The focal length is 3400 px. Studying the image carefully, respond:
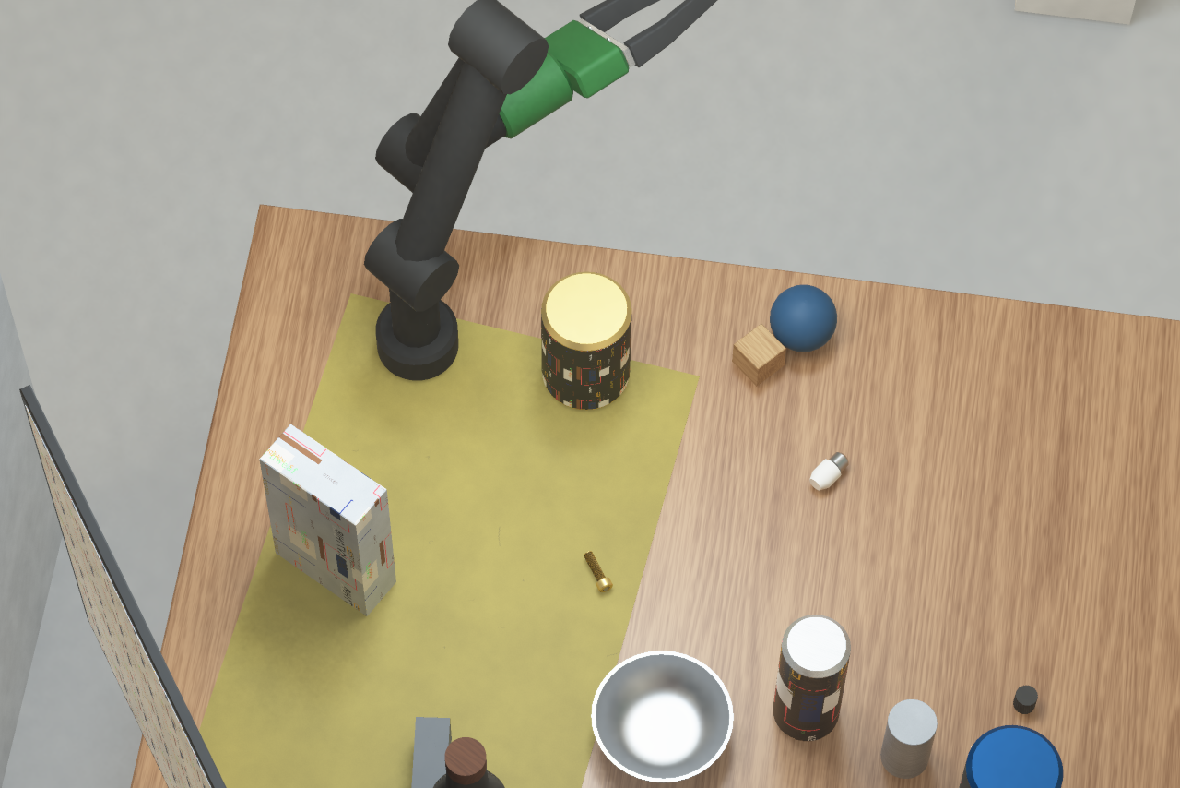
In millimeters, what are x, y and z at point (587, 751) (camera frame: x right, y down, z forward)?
(-2, 284, 2704)

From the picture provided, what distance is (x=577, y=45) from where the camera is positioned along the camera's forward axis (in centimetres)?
281.4

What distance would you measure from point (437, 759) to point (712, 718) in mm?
223

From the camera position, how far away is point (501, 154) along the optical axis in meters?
3.787

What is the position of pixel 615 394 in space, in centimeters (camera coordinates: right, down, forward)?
(2.1, 0.0, 284.0)

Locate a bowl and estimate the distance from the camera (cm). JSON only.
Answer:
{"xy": [662, 716], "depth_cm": 271.4}

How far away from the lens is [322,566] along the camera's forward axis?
273.4cm

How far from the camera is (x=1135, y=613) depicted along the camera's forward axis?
9.071ft

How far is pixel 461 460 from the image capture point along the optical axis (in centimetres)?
282.6

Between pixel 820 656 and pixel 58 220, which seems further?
pixel 58 220

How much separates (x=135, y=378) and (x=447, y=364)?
0.874 meters

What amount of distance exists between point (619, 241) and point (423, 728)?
3.811 feet

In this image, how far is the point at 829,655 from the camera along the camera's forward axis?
2.599 m

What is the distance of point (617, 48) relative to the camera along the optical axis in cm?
278.7

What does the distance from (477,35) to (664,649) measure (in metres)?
0.523

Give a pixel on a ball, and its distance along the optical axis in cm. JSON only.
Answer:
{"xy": [803, 318], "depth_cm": 283.2}

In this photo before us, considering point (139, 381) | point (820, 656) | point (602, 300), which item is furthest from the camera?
point (139, 381)

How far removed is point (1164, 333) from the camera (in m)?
2.889

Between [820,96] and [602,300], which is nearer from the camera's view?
[602,300]
